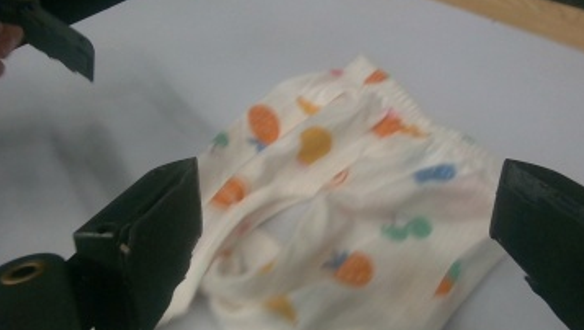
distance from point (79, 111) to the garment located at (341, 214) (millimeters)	278
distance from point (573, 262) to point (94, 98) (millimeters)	391
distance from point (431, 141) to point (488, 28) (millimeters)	161
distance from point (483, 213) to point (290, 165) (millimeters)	124
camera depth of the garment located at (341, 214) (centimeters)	22.0
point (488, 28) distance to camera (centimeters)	31.8
